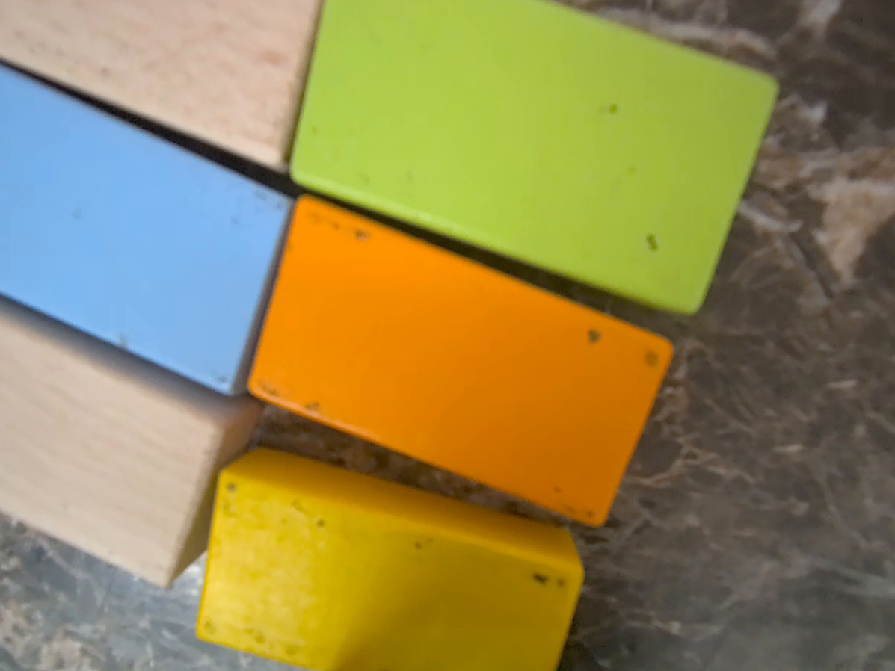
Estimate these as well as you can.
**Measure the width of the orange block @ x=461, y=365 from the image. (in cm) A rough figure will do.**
3cm

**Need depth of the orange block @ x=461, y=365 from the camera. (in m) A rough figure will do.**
0.07m

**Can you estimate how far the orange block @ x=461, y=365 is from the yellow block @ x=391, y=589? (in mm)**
36mm

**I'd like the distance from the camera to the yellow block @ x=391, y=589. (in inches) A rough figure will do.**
3in

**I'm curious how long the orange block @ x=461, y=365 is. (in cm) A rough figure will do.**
6cm

